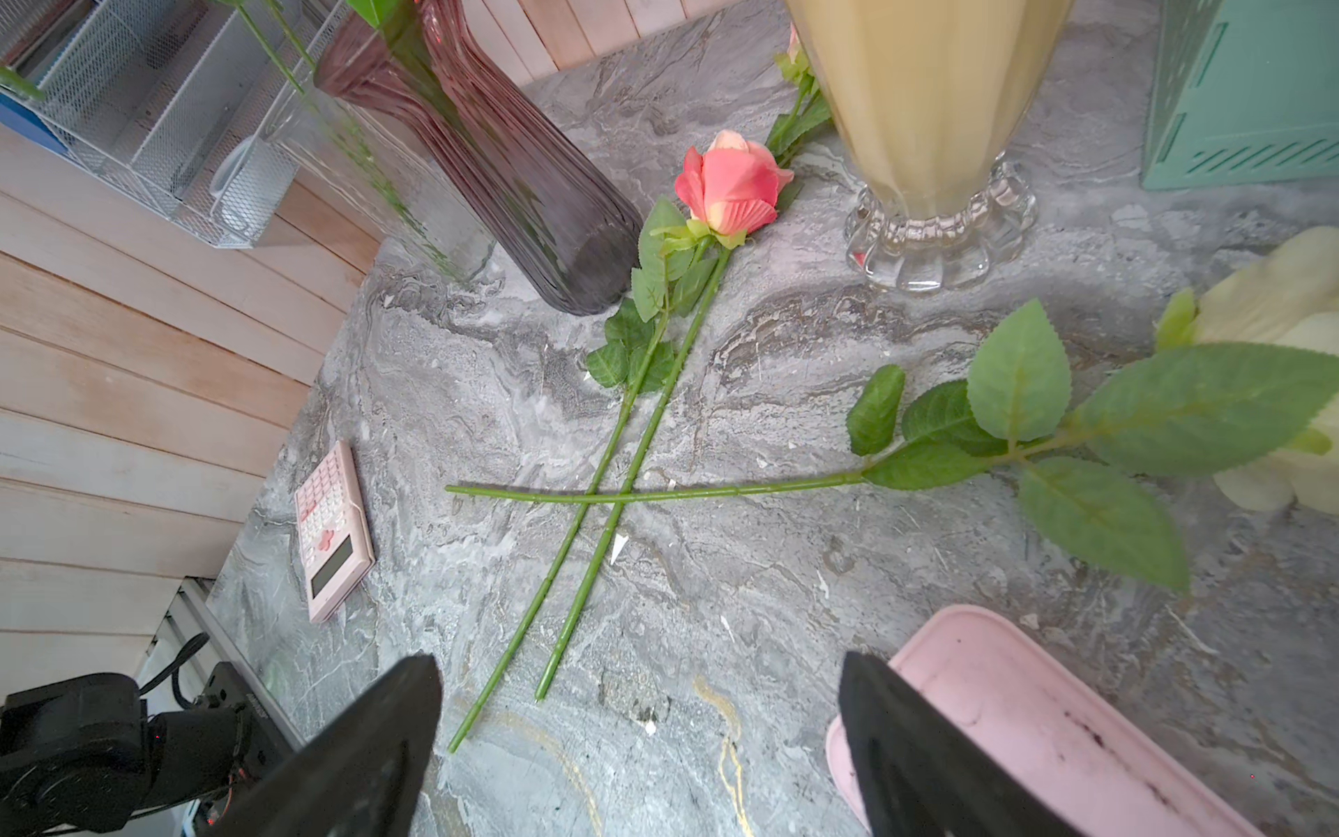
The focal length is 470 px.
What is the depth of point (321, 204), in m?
0.685
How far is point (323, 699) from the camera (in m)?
0.403
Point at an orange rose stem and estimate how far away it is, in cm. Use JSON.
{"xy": [713, 283], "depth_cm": 33.6}
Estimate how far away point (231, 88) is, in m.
0.550
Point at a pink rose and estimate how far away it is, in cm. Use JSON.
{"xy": [732, 181], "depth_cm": 29.0}
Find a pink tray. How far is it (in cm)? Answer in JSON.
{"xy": [1053, 734], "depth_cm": 16.0}
